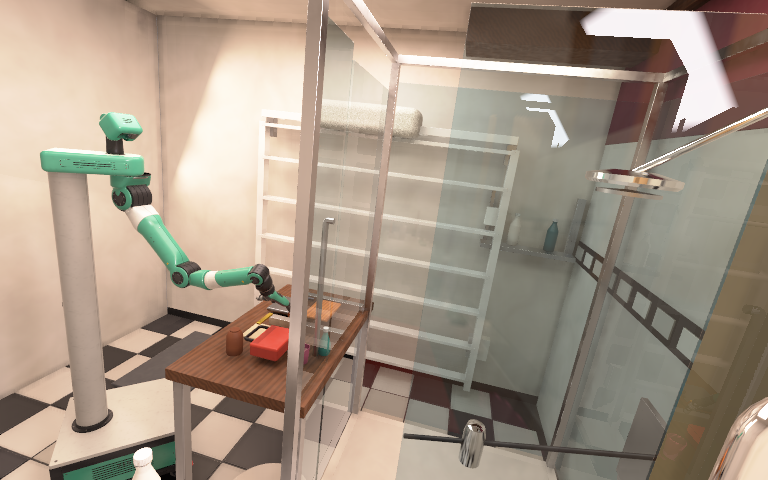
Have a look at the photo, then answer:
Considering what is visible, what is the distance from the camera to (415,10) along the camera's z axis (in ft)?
6.66

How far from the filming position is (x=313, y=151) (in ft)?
3.16

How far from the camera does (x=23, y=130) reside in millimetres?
2043

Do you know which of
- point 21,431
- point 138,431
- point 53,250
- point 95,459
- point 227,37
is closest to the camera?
point 95,459

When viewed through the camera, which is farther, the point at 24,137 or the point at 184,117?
the point at 184,117

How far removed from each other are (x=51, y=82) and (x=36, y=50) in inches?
6.77

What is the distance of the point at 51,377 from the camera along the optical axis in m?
2.38

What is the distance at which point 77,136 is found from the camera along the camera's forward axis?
232.7 centimetres

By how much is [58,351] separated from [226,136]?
1924 millimetres

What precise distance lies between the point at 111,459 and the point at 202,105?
2.40 metres

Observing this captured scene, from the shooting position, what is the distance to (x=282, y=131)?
2.70m

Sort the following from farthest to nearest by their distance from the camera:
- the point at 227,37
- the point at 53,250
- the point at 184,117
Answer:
the point at 184,117 → the point at 227,37 → the point at 53,250

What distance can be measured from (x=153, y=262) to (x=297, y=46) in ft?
7.20

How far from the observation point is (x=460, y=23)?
2.14m

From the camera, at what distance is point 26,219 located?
213.0cm

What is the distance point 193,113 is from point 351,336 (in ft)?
7.52

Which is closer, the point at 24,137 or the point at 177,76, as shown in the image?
the point at 24,137

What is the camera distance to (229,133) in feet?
9.20

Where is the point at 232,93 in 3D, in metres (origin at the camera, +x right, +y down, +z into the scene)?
(-1.173, -1.134, 2.726)

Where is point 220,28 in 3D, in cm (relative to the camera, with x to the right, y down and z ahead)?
(-122.4, -158.4, 263.6)

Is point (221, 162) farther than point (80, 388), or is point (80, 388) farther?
point (221, 162)

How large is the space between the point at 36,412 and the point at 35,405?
73 mm

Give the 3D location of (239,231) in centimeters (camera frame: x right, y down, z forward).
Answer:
(-122.3, -7.2, 297.9)
